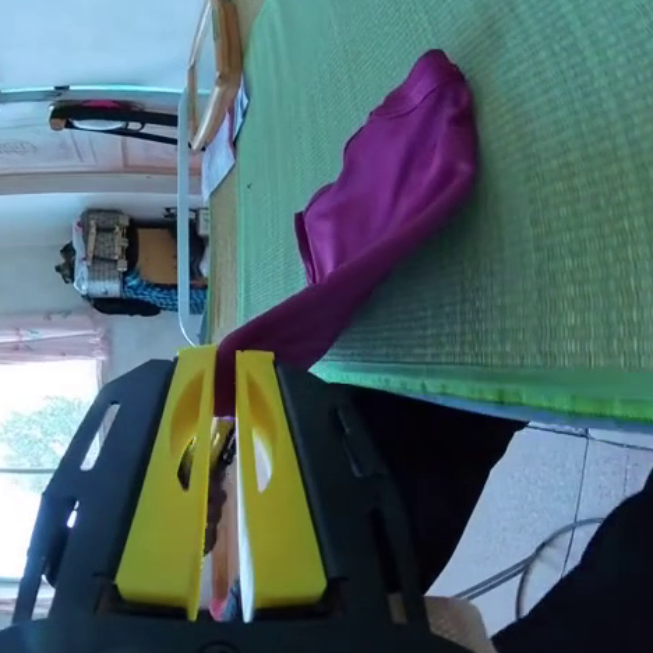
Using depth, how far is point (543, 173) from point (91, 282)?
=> About 3.2 m apart.
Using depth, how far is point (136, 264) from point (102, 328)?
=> About 1.0 m apart.
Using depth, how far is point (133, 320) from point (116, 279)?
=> About 0.9 m apart.
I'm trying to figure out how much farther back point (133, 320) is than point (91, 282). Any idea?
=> 1.0 m, approximately.
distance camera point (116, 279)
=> 2.8 m.
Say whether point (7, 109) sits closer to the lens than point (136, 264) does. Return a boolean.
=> True
